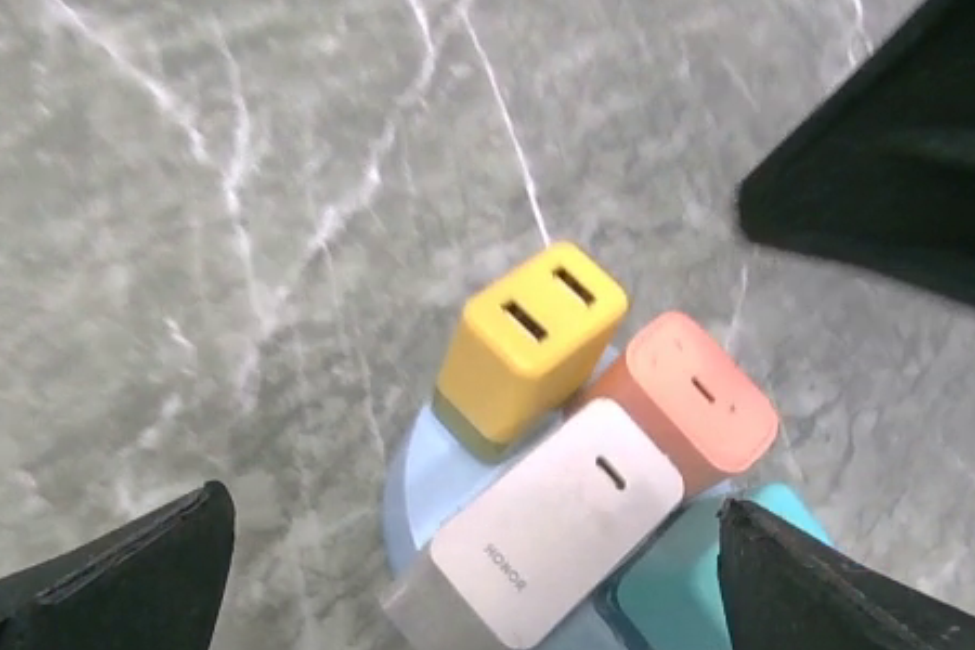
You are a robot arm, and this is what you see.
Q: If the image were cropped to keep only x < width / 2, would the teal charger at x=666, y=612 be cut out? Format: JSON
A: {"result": "yes"}
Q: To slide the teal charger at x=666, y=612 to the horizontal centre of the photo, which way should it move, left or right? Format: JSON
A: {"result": "left"}
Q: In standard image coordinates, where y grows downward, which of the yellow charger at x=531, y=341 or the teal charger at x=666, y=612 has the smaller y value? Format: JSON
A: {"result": "the yellow charger"}
